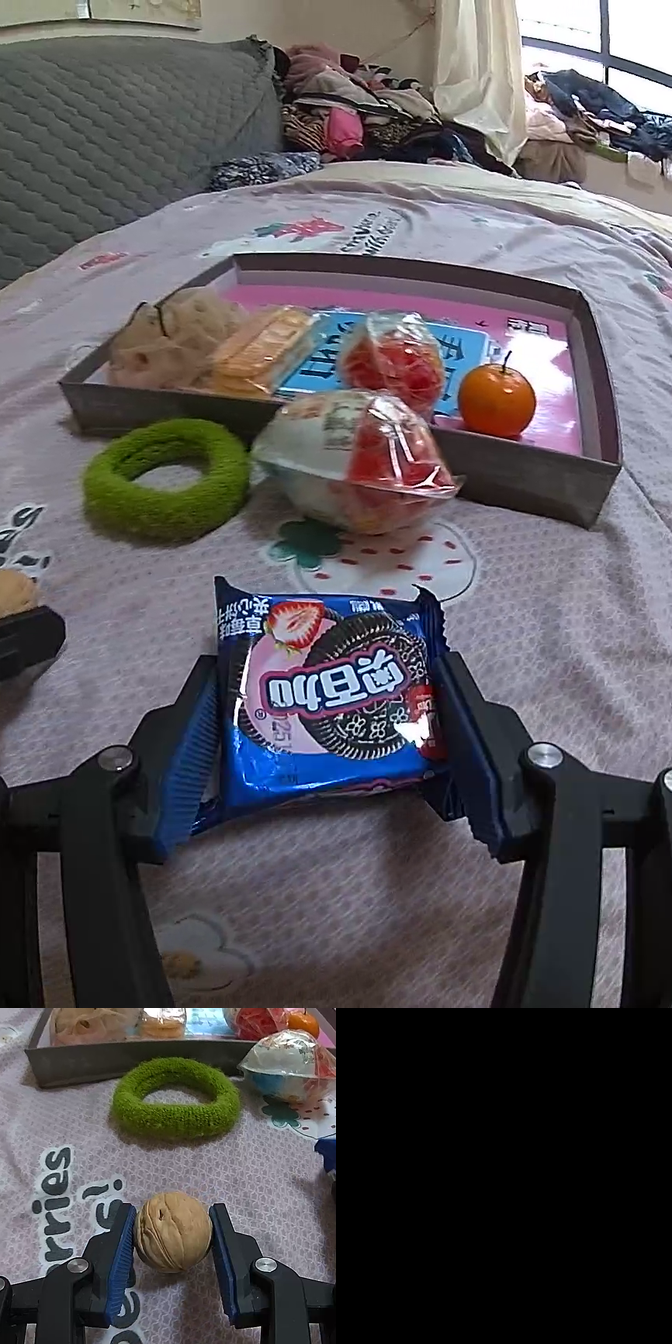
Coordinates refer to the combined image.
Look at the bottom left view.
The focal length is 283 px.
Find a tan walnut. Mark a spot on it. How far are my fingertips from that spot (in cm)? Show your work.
Where the fingertips would meet: at (174, 1212), depth ≈ 13.1 cm
Tan walnut: at (173, 1232), depth ≈ 9.6 cm
Ahead = object depth − fingertip depth = 9.6 − 13.1 = -3.5 cm
Right of the fingertips ≈ 0.0 cm
Down from the fingertips ≈ -0.2 cm
Distance = √(ahead² + right² + down²) = √((-3.5)² + 0.0² + (-0.2)²) = 3.5 cm
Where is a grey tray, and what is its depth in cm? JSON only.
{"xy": [134, 1059], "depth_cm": 19.6}
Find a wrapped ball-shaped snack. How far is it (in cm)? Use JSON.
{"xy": [294, 1073], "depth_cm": 16.2}
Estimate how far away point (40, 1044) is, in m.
0.20
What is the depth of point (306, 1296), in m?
0.07
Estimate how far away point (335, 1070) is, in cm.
16.4
